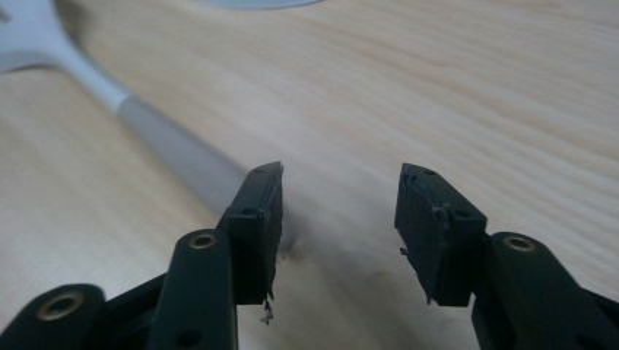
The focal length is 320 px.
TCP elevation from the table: 31 mm
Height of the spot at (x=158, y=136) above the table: 0 mm
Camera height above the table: 131 mm
